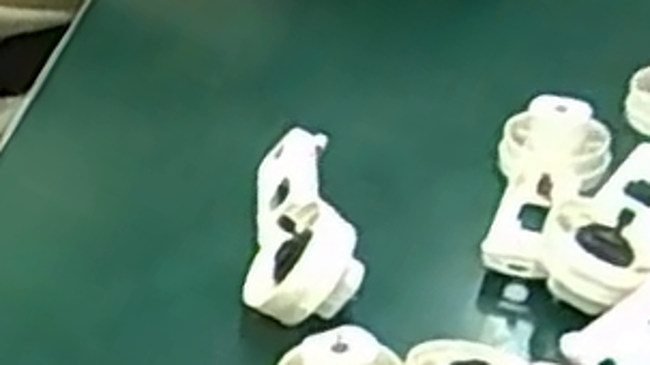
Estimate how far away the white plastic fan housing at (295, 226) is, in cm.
45.5
